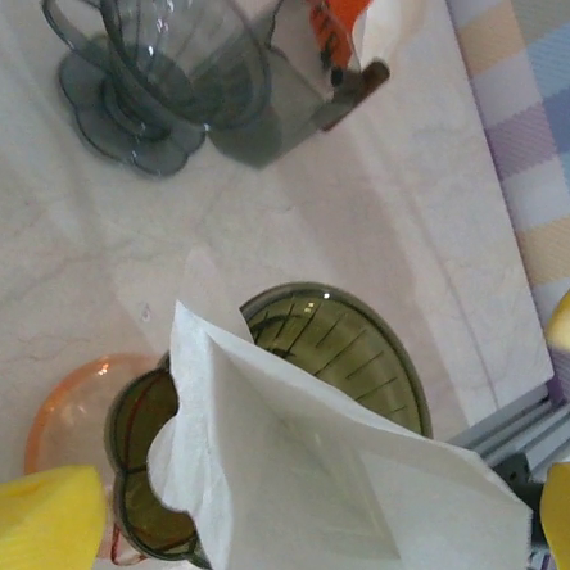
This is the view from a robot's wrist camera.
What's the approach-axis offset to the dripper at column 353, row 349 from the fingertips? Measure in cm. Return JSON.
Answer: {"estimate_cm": 10}
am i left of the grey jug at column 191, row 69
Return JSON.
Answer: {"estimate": false}
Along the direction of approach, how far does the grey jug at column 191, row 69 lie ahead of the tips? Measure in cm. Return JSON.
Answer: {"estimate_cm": 29}
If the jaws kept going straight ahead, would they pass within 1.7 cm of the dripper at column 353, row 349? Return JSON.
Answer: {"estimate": false}
